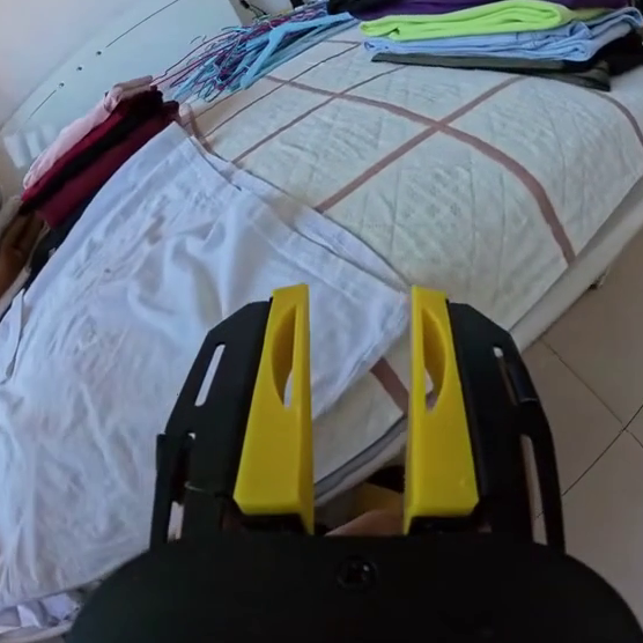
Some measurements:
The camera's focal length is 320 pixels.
Looking at pixel (175, 268) and pixel (347, 283), the one further back is pixel (175, 268).
The offset in depth of pixel (381, 69) relative to pixel (134, 384) is 0.177m.
In camera coordinates, pixel (606, 566) has a depth of 0.402m.
From the camera, pixel (298, 131) is more distant than pixel (448, 249) by 0.157m.
